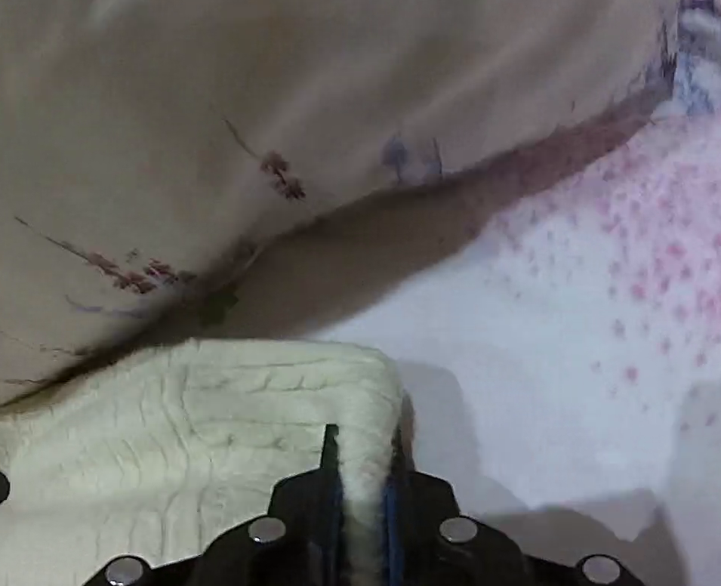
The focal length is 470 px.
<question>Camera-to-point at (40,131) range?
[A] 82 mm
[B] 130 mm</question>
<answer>A</answer>
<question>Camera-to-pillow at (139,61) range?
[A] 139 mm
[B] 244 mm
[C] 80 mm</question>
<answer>C</answer>
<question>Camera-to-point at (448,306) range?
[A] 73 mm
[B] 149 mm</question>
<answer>B</answer>
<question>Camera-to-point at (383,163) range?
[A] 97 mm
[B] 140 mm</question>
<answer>B</answer>
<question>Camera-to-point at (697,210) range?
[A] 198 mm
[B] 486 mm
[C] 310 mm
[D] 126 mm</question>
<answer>D</answer>
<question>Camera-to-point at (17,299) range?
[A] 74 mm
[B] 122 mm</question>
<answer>B</answer>
